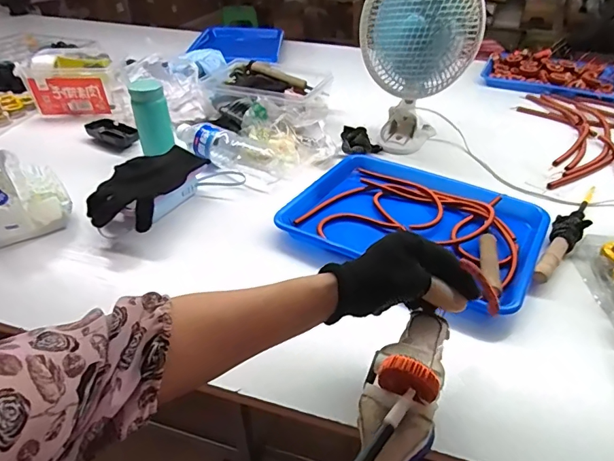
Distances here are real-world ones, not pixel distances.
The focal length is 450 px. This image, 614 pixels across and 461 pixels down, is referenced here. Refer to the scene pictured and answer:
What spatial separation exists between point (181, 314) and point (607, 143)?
899 mm

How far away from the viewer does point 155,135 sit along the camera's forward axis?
2.539 feet

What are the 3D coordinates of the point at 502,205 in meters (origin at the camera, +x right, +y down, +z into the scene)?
(0.299, -0.039, 0.668)

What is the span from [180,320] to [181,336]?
11 mm

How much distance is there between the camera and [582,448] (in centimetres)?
42.0

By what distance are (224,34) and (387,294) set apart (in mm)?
1306

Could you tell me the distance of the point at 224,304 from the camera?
0.358 meters

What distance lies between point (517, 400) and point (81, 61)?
0.984 meters

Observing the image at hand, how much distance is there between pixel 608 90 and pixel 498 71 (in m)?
0.270

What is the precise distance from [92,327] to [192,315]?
0.218ft

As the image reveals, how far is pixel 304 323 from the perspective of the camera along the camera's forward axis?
0.382 m

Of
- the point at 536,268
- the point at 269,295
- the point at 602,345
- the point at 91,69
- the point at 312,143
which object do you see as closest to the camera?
the point at 269,295

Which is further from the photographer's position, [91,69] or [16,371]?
[91,69]

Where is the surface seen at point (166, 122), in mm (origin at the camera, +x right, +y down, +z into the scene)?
(-236, -184, 764)

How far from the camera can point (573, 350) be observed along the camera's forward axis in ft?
1.580

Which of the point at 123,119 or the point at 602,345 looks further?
the point at 123,119

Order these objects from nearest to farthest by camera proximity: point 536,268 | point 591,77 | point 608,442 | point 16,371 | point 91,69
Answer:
point 16,371 < point 608,442 < point 536,268 < point 91,69 < point 591,77

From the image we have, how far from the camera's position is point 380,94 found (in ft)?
4.215

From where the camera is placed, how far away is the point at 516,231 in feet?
2.086

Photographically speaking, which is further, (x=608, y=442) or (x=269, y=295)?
(x=608, y=442)

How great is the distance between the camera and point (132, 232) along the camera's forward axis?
2.099 feet

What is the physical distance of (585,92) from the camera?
1060mm

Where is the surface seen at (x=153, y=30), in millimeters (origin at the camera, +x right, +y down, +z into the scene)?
(-553, -720, 1624)
